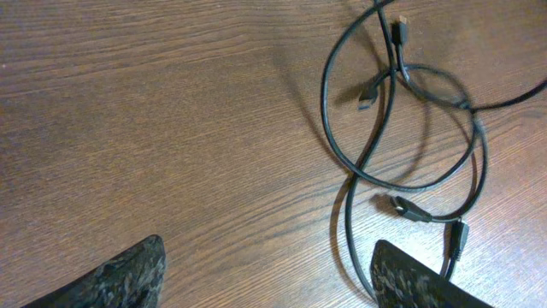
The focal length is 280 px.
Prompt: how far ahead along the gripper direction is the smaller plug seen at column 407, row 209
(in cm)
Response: Roughly 14.7cm ahead of the tips.

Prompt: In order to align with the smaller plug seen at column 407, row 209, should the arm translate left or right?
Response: Hmm, right.

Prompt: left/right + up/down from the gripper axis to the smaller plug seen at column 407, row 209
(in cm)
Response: Go 13.0cm right and 9.3cm down.

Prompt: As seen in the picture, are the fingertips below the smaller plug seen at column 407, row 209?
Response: Yes.

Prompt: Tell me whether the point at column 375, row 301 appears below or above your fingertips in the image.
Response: The point at column 375, row 301 appears below the fingertips in the image.

